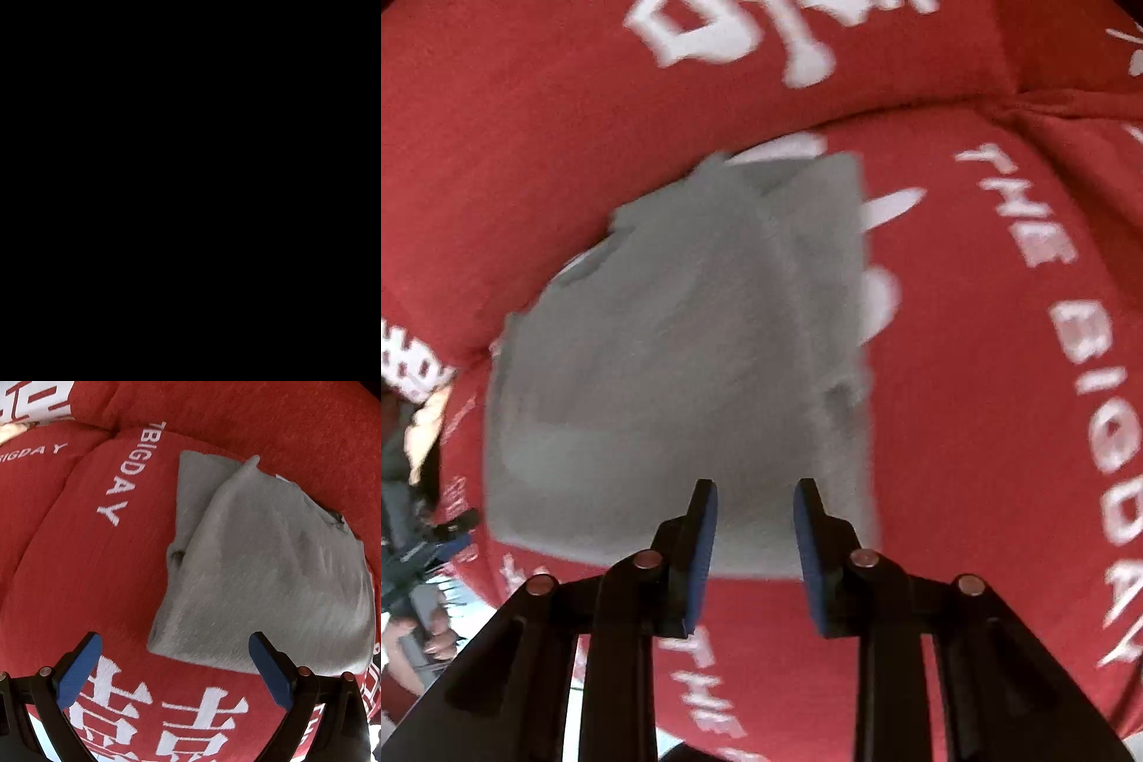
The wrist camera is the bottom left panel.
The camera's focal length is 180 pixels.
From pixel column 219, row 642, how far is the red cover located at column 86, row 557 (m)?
I get 0.158 meters.
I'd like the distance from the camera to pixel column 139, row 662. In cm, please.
About 14.9 centimeters from the camera.
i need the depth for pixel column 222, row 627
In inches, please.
Around 6.3 inches.
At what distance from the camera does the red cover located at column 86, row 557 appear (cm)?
Depth: 16.6 centimeters.
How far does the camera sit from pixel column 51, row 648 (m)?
Its depth is about 0.134 meters.
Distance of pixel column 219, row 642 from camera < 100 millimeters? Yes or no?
no
